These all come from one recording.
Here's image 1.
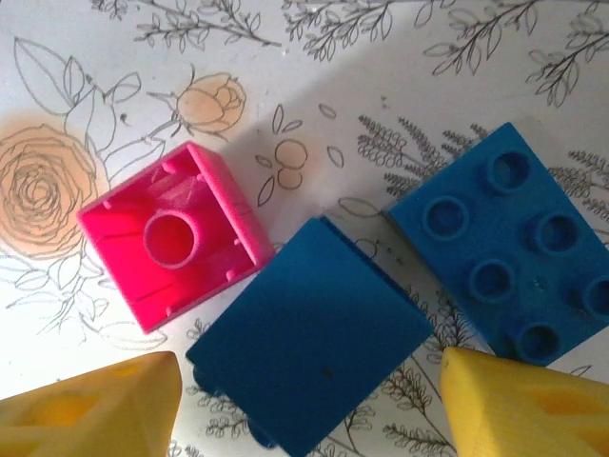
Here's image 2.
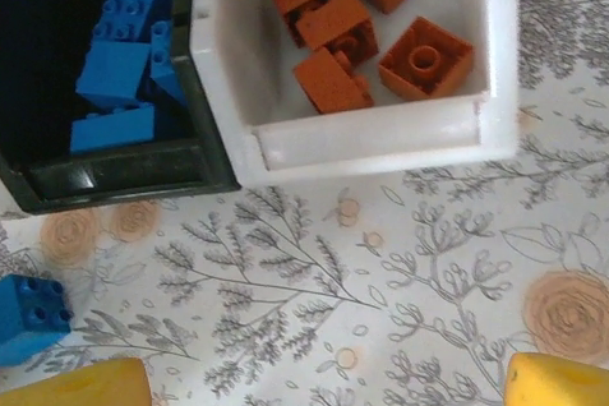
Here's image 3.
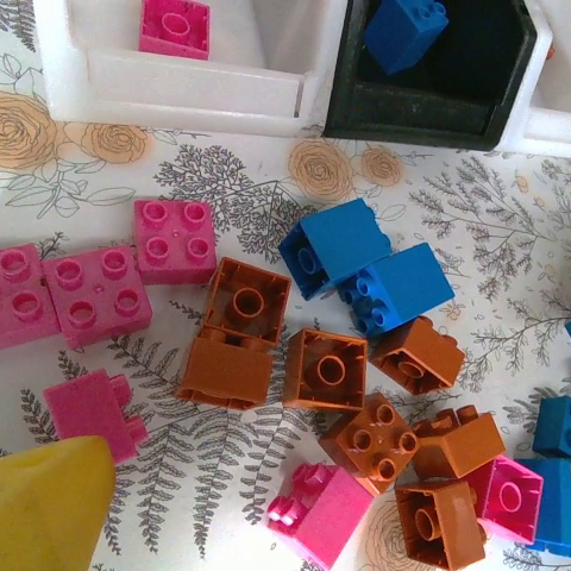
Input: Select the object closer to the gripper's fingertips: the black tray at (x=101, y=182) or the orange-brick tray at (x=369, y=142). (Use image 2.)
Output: The orange-brick tray.
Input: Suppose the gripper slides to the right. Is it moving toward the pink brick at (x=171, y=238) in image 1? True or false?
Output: False.
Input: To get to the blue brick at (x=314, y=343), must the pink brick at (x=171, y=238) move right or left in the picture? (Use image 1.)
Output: Right.
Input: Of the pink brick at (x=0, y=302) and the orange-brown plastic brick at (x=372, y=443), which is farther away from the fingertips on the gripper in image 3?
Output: The pink brick.
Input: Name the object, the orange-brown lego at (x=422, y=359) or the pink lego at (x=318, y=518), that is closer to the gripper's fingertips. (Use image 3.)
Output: The pink lego.
